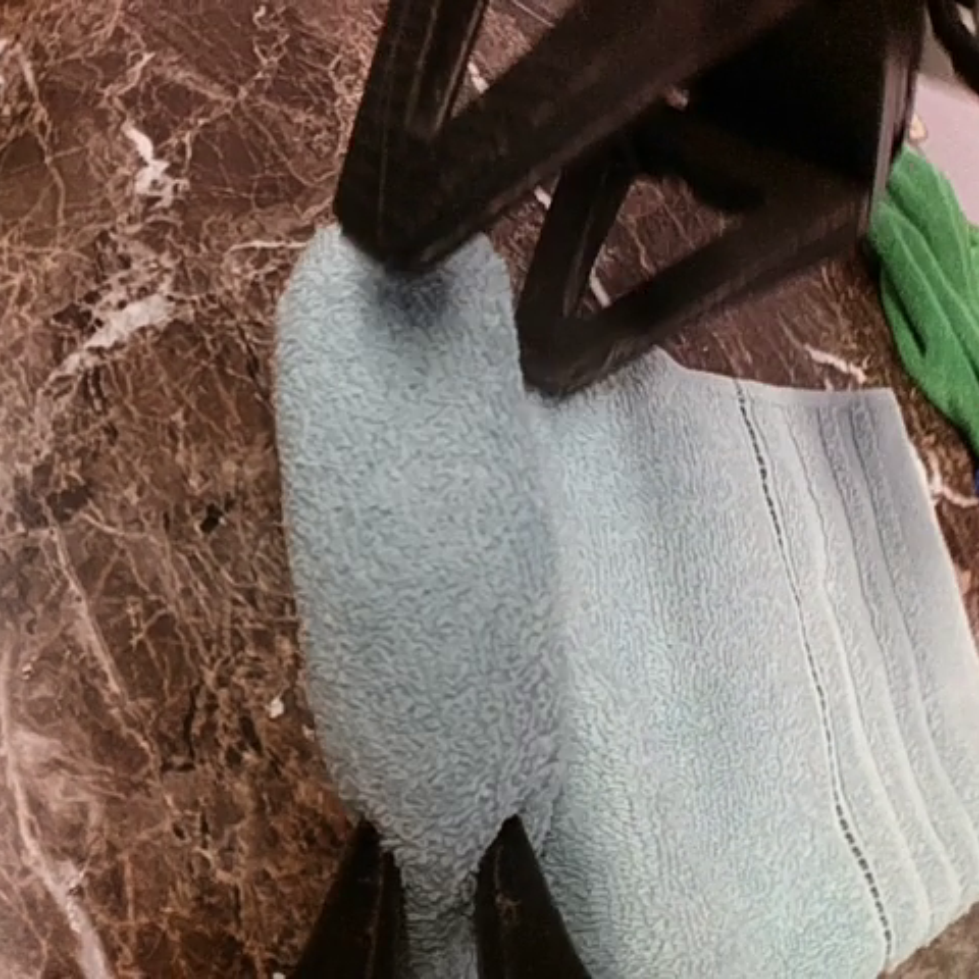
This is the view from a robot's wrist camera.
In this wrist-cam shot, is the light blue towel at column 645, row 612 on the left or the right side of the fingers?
Right
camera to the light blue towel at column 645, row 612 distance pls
137 mm
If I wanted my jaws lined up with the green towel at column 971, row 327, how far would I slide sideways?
Right 232 mm
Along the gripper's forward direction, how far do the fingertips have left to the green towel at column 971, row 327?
182 mm
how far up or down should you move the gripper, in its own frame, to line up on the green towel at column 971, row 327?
Up 50 mm
